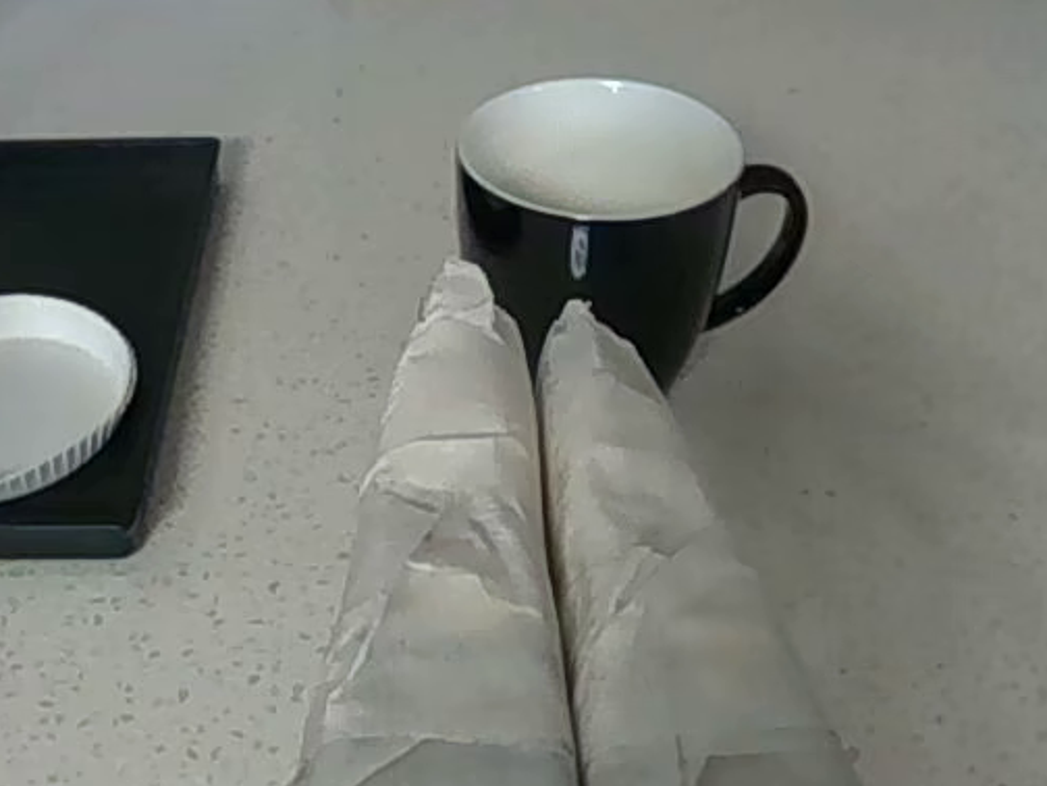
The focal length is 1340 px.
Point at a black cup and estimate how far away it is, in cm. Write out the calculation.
Pixel: (607, 179)
Edges: (508, 93), (713, 325)
Span in pixels = sqrt((713 - 508)^2 + (325 - 93)^2) = 310 px
Real span ≈ 10.5 cm
Depth = focal length * real span / span in pixels = 1340 * 10.5 / 310 = 45.4 cm
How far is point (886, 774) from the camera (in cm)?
36.8
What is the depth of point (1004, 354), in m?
0.50
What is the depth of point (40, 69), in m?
0.65
